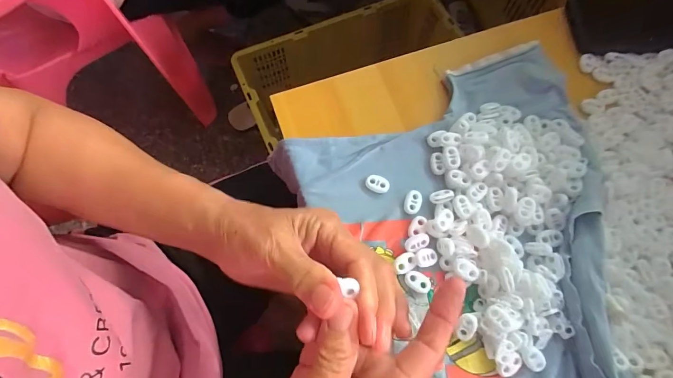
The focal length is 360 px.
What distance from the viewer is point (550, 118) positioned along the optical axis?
0.361m

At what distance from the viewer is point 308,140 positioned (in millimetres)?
360

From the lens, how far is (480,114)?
0.358 meters

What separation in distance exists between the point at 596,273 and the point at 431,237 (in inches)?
5.07

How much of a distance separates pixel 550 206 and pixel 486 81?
0.145 m

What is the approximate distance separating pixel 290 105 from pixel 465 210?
0.665 feet

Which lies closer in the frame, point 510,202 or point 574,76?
point 510,202

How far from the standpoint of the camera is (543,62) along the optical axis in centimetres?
37.8

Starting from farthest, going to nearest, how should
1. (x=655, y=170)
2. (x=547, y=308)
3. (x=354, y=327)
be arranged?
1. (x=655, y=170)
2. (x=547, y=308)
3. (x=354, y=327)

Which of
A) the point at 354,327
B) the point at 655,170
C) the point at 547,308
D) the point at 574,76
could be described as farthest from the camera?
the point at 574,76

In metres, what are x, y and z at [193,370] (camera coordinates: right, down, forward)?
(-0.132, 0.169, 0.335)

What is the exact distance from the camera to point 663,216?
0.320m

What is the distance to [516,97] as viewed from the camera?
0.370 metres

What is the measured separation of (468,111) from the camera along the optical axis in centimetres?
36.1

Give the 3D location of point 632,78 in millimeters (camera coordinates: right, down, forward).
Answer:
(309, -115, 376)

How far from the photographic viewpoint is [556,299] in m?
0.294

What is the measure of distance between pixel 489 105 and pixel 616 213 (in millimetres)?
148

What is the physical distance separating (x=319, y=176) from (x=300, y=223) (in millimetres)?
111

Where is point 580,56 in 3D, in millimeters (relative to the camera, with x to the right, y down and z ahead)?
(262, -143, 387)

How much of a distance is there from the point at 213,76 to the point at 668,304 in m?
0.995

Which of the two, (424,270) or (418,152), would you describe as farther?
(418,152)

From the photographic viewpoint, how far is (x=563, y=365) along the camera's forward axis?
0.946 ft

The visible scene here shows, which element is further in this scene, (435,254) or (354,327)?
(435,254)
